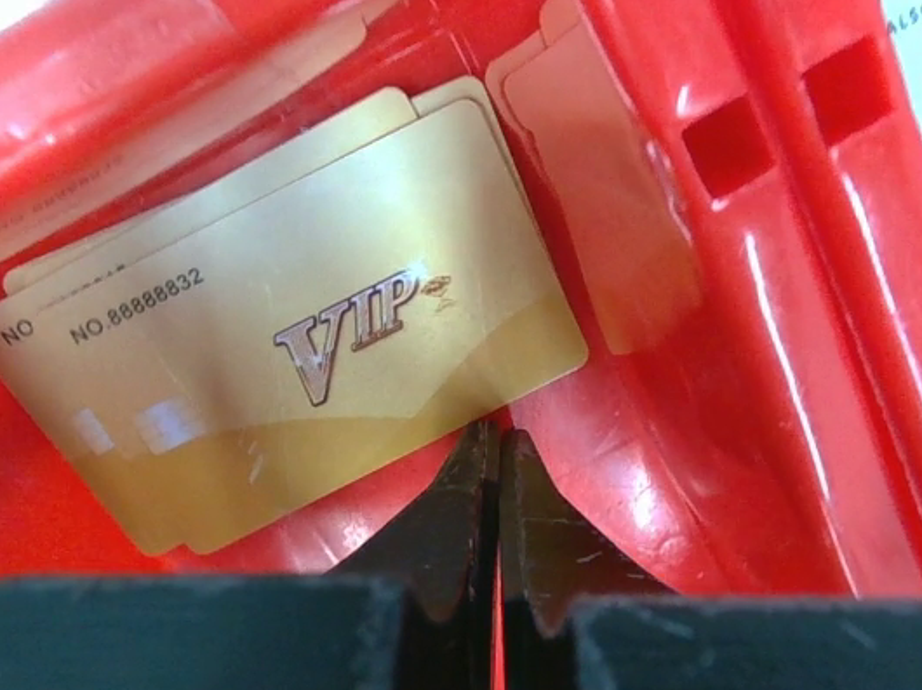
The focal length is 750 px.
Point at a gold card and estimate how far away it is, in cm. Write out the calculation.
Location: (347, 317)
Edges: (63, 451), (536, 233)
Span in pixels = sqrt((536 - 63)^2 + (451 - 233)^2) = 521 px
Actual span ≈ 9.2 cm
Depth = focal length * actual span / span in pixels = 750 * 9.2 / 521 = 13.2 cm
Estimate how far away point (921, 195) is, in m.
0.07
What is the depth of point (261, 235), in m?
0.13
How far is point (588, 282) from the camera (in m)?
0.13
